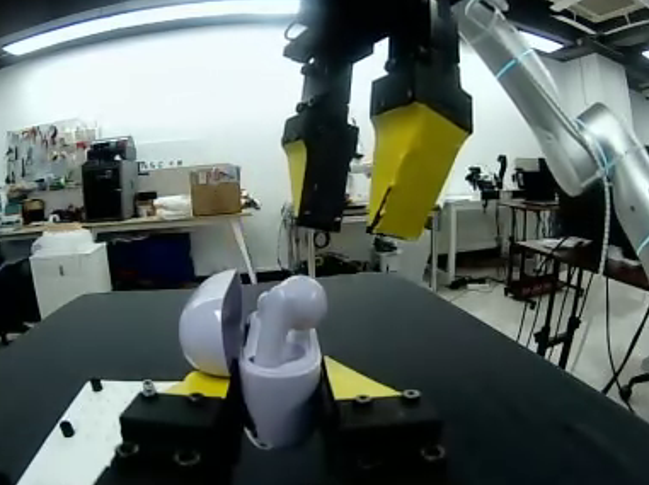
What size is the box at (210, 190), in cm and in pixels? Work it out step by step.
Real size ≈ 34.0 cm
Edge pixels: (190, 192), (240, 188)
Apparent size = sqrt((240 - 190)^2 + (192 - 188)^2) = 50 px
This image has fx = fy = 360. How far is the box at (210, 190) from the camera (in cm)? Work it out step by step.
Depth = focal length * real size / apparent size = 360 * 34.0 / 50 = 244.8 cm
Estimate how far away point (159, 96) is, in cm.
295.7
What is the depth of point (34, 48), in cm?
251.0
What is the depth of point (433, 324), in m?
0.466
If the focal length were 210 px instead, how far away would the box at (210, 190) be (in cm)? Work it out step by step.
Depth = focal length * real size / apparent size = 210 * 34.0 / 50 = 142.8 cm
